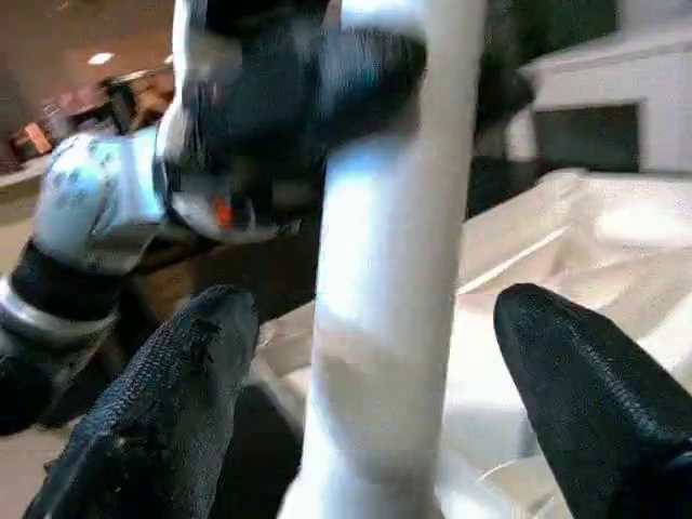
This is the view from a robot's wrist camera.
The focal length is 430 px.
**Question:** camera to the spot at pixel column 103, row 487 distance pls
**Answer:** ~5.1 centimeters

